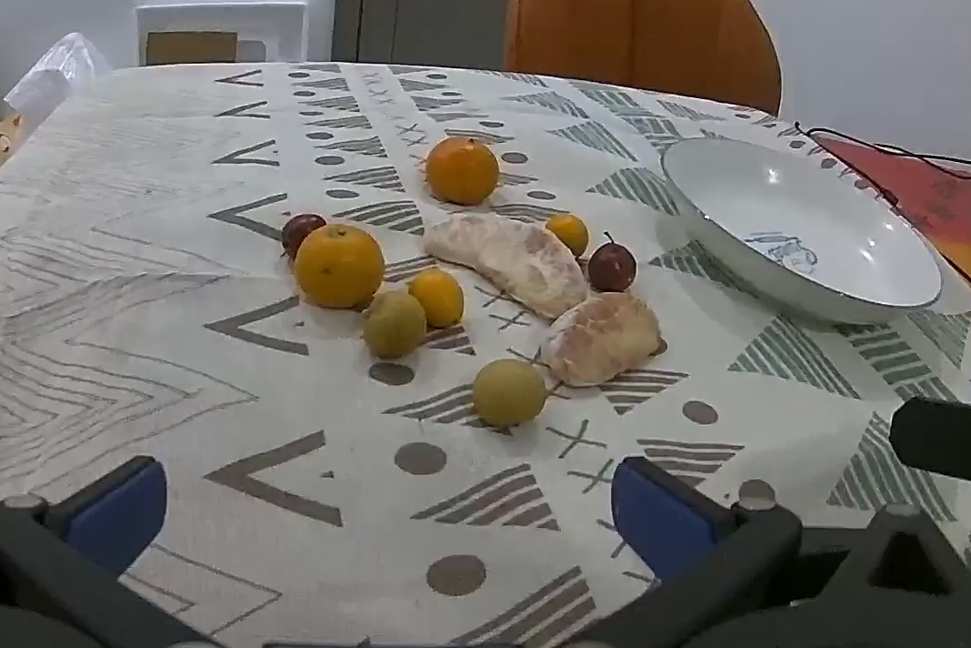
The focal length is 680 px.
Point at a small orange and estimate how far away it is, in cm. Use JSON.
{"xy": [336, 263], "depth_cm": 29.0}
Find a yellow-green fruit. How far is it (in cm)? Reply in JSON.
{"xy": [508, 394], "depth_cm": 24.6}
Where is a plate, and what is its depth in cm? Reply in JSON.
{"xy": [816, 242], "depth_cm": 40.6}
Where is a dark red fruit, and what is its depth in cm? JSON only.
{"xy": [306, 222], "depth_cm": 32.4}
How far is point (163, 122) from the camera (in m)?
0.46
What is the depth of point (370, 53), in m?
1.76
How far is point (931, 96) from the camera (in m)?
0.84
